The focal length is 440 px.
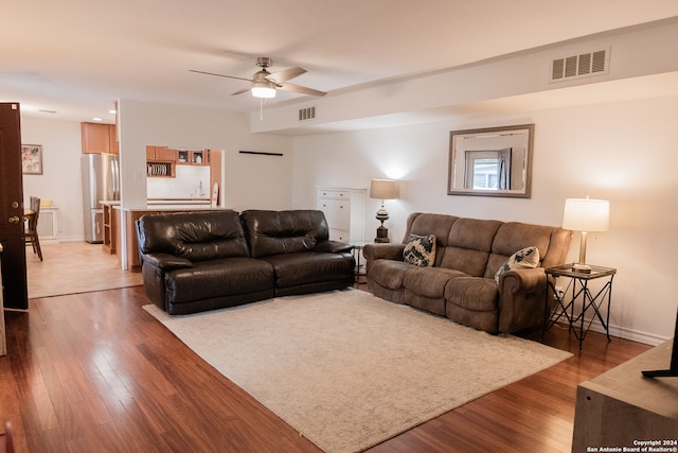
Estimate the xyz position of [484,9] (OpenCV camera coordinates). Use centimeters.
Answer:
(89, -132, 270)

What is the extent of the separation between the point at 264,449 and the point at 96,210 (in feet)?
26.3

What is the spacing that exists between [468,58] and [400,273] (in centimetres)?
215

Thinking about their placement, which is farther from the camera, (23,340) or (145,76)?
(145,76)

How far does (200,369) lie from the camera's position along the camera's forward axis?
3119mm

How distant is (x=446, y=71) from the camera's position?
4.25 meters

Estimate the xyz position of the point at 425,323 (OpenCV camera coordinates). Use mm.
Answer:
(810, 905, 4168)

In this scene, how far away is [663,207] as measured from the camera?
367 centimetres

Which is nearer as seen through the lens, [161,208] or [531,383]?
[531,383]

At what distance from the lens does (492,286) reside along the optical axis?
386 centimetres

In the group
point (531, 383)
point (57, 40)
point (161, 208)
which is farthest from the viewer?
point (161, 208)

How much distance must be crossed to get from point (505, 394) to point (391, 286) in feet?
6.56

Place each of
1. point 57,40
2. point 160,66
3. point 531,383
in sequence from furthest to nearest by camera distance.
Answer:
point 160,66, point 57,40, point 531,383

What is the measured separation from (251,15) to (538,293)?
3222mm

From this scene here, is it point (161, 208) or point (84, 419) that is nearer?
point (84, 419)

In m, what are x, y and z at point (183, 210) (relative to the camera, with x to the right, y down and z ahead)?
(-2.30, -0.24, 6.59)

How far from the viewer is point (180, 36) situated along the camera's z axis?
11.0ft

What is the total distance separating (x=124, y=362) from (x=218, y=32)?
8.13 feet

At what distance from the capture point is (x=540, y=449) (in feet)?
7.37

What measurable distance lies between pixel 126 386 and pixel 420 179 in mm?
4076

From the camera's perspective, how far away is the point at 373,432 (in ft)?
7.79

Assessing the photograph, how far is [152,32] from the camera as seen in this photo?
3266mm

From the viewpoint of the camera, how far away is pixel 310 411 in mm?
2576
